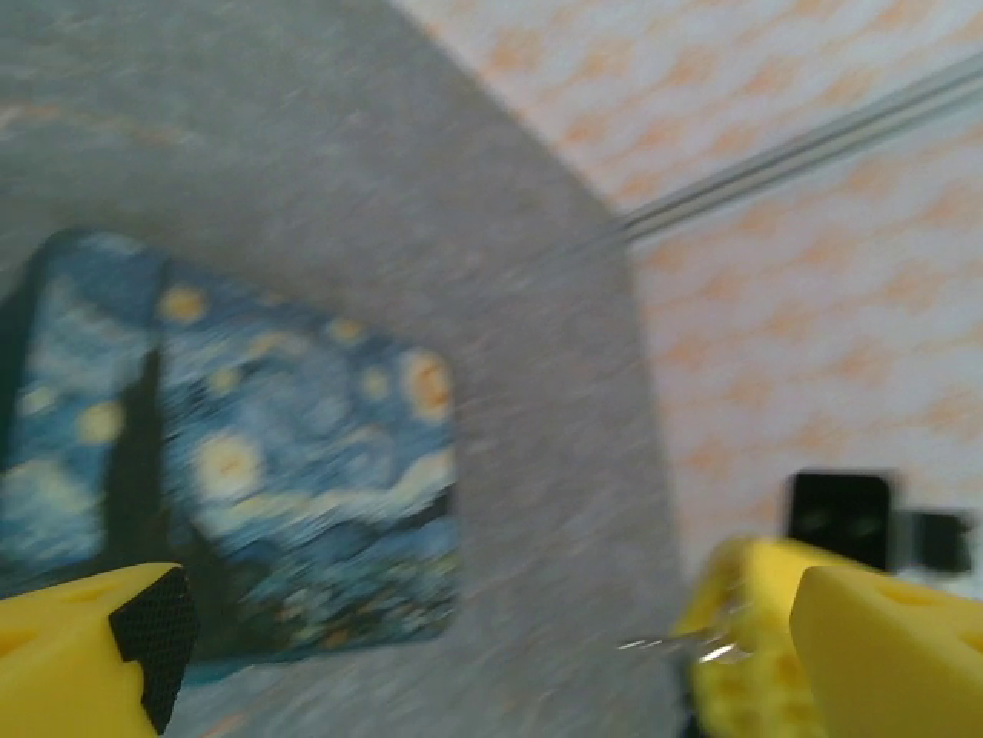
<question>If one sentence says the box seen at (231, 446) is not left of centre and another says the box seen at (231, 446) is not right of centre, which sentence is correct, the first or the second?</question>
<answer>the second</answer>
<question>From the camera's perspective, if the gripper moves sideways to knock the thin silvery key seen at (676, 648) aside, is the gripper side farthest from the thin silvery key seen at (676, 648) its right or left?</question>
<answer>left</answer>
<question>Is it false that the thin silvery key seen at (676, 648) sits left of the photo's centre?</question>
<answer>yes</answer>
